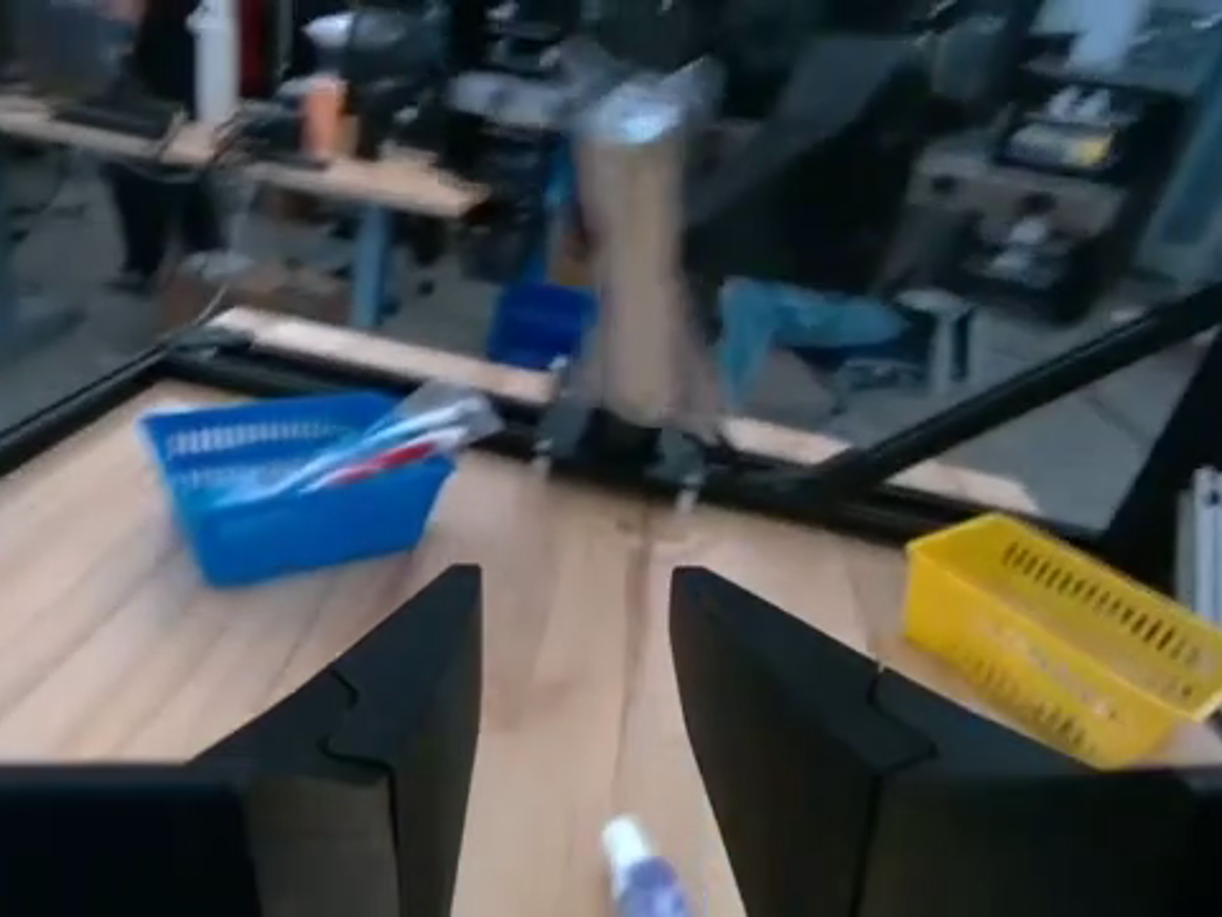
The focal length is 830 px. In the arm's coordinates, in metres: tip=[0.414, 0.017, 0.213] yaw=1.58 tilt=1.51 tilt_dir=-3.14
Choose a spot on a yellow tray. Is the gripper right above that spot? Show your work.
Yellow tray: pixel (1078, 671)
Spot straight below the gripper: below the image
Offset right in the image ~ 0.314 m
Offset up in the image ~ 0.252 m
Image right, in the arm's axes = (cos(yaw), sin(yaw)) = (cos(1.58), sin(1.58)) = (-0.009, 1.000)
Image up, in the arm's axes = (-sin(yaw), cos(yaw)) = (-1.000, -0.009)
Move = offset right * image right + offset up * image up = 0.314 * (-0.009, 1.000) + 0.252 * (-1.000, -0.009) = (-0.255, 0.312) m
Target = tip + move = (0.414, 0.017) + (-0.255, 0.312) = (0.159, 0.329) m
Length of the move = sqrt((-0.255)**2 + 0.312**2) = 0.403 m
Lined up (within 0.02 m)? 0.403 >= 0.02, so no
